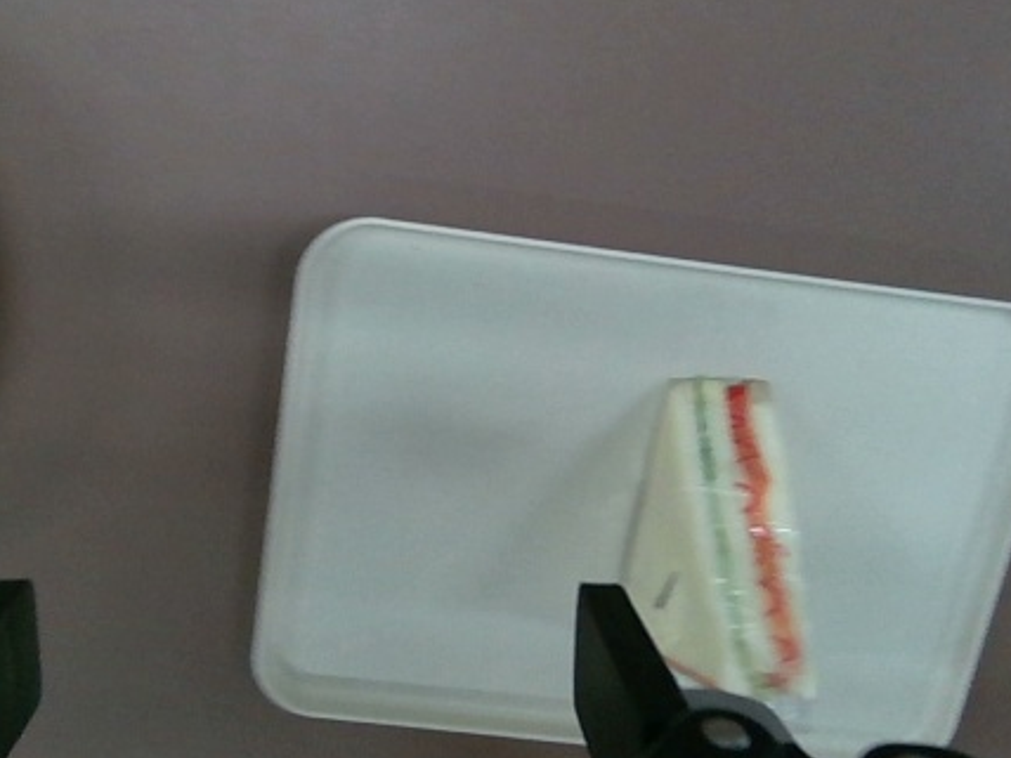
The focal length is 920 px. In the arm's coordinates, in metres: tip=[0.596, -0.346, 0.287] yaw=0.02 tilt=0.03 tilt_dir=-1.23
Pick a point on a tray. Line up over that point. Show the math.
Tray: pixel (447, 480)
Where the gripper would land: (347, 296)
Offset right in the picture: about 0.048 m
Offset up in the picture: about -0.097 m
Picture right, in the arm's axes = (cos(yaw), sin(yaw)) = (cos(0.02), sin(0.02)) = (1.000, 0.020)
Picture up, in the arm's axes = (-sin(yaw), cos(yaw)) = (-0.020, 1.000)
Move = offset right * picture right + offset up * picture up = 0.048 * (1.000, 0.020) + (-0.097) * (-0.020, 1.000) = (0.050, -0.096) m
Target = tip + move = (0.596, -0.346) + (0.050, -0.096) = (0.646, -0.442) m
Length of the move = sqrt(0.050^2 + (-0.096)^2) = 0.108 m
Already lined up (within 0.02 m)? 0.108 >= 0.02, so no
